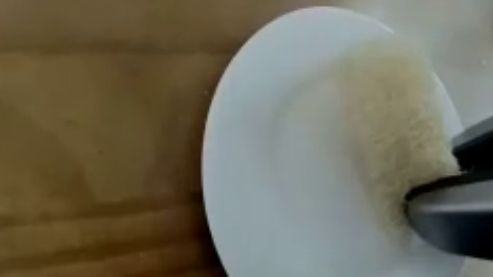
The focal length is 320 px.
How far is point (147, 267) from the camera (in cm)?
9.2
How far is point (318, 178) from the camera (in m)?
0.126
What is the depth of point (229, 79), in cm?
10.6
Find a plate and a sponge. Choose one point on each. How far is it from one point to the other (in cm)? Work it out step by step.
Plate: pixel (280, 172), depth ≈ 11.8 cm
Sponge: pixel (384, 119), depth ≈ 12.9 cm
Offset in the image plane ≈ 4.8 cm
Depth offset = 12.9 − 11.8 = 1.1 cm
Distance = √(offset in the image plane² + depth offset²) = √(4.8² + 1.1²) = 4.9 cm
